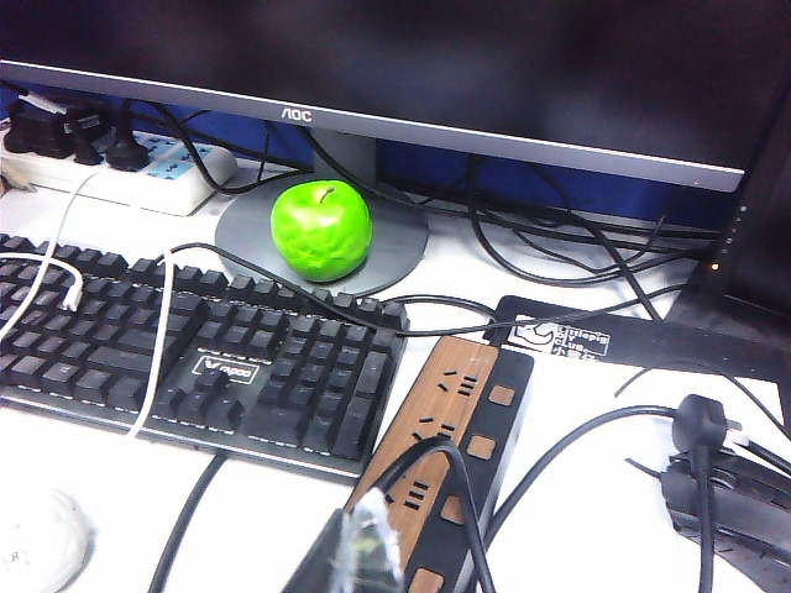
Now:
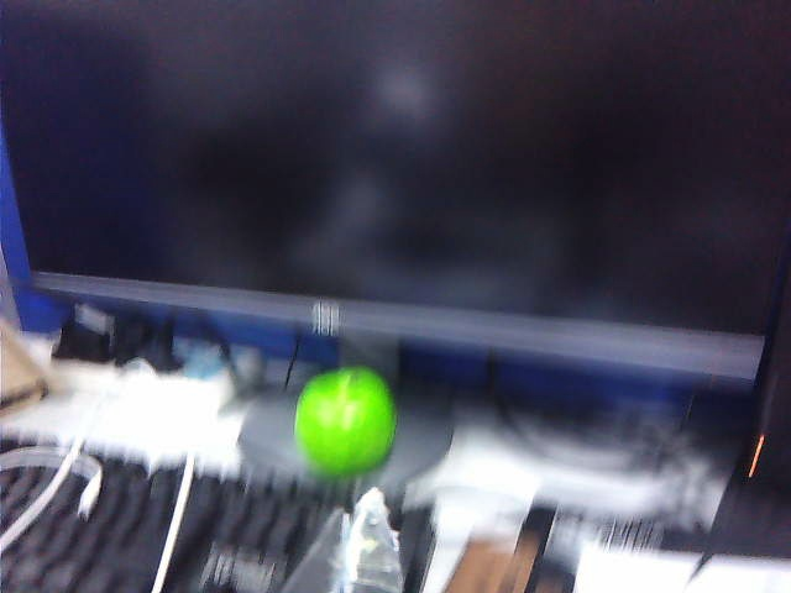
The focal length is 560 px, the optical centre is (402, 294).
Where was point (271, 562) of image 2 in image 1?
[256, 362]
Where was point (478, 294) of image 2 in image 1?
[463, 105]
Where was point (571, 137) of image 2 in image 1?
out of view
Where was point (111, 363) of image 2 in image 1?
[70, 159]
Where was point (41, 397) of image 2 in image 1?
[4, 193]
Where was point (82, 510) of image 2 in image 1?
[67, 314]
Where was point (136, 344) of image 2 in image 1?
[94, 138]
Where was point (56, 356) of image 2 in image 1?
[9, 149]
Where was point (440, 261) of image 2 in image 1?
[423, 65]
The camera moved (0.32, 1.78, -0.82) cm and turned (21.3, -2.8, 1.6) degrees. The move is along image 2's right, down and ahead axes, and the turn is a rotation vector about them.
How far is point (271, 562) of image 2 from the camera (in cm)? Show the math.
In image 1: (256, 362)
Lens distortion: small
Corrected for the turn = (256, 362) rotated by (-21.3, 2.8, -1.6) degrees = (274, 597)
Disparity in y = 597 − 562 = 35 px
Pixels from centre = 597 − 294 = 303 px
Depth = (focal length × move down − pixels from centre × move ahead) / disparity = (560 × 1.78 − 303 × (-0.82)) / 35 = (996.8 − (-248.46)) / 35 = 1245.26 / 35 = 35.6 cm
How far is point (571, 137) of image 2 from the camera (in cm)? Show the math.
In image 1: out of view, so can't triangulate
Estimated depth ≈ 36.0 cm
